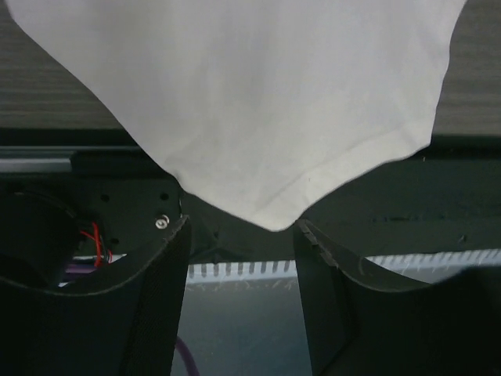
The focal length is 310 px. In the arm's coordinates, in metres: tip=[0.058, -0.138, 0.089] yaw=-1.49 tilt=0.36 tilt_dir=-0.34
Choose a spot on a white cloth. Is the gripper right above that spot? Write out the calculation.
White cloth: pixel (267, 102)
Where the gripper would land: (227, 157)
Offset right in the picture: about 0.027 m
Offset up in the picture: about 0.038 m
Picture right, in the arm's axes = (cos(yaw), sin(yaw)) = (cos(-1.49), sin(-1.49)) = (0.081, -0.997)
Picture up, in the arm's axes = (-sin(yaw), cos(yaw)) = (0.997, 0.081)
Move = offset right * picture right + offset up * picture up = 0.027 * (0.081, -0.997) + 0.038 * (0.997, 0.081) = (0.040, -0.024) m
Target = tip + move = (0.058, -0.138) + (0.040, -0.024) = (0.098, -0.162) m
Length of the move = sqrt(0.040^2 + (-0.024)^2) = 0.047 m
Lined up (within 0.02 m)? 0.047 >= 0.02, so no
